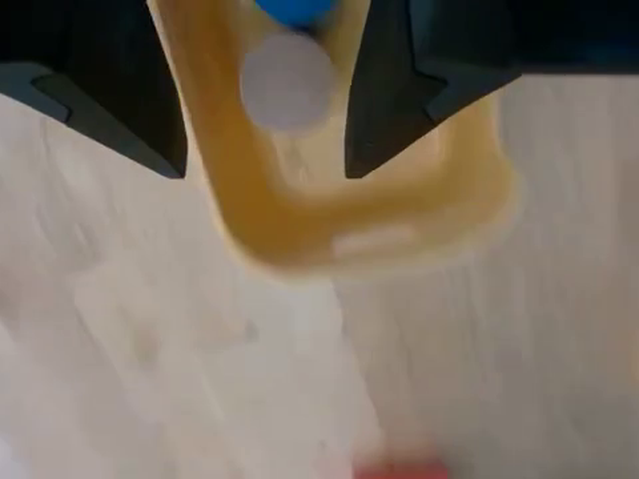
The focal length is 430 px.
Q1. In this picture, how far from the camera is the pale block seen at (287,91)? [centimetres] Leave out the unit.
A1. 13.0

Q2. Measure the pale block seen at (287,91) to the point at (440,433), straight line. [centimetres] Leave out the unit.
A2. 21.7

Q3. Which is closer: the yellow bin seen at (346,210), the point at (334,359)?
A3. yellow bin seen at (346,210)

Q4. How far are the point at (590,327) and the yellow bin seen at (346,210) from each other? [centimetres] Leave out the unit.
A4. 14.6

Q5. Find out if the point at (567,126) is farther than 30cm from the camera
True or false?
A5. false

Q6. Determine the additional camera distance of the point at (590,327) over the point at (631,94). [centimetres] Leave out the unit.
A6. 4.2

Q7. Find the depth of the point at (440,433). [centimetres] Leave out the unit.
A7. 25.5

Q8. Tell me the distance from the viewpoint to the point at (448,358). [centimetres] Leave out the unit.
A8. 23.6

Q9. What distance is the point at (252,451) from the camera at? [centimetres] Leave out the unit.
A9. 26.4

